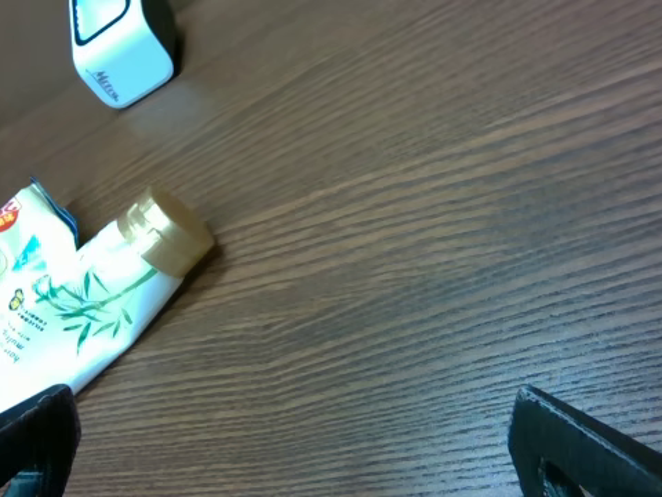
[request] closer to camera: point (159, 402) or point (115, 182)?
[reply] point (159, 402)
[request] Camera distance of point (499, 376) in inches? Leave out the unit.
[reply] 6.3
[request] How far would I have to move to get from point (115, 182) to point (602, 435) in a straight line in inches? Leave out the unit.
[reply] 14.9
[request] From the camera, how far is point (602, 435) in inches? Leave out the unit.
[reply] 2.9
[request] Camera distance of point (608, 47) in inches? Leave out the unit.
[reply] 8.4
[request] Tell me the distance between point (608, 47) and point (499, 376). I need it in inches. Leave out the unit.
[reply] 6.3
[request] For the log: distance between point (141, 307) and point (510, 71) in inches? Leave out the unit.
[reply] 9.0
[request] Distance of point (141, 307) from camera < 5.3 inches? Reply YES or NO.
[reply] NO
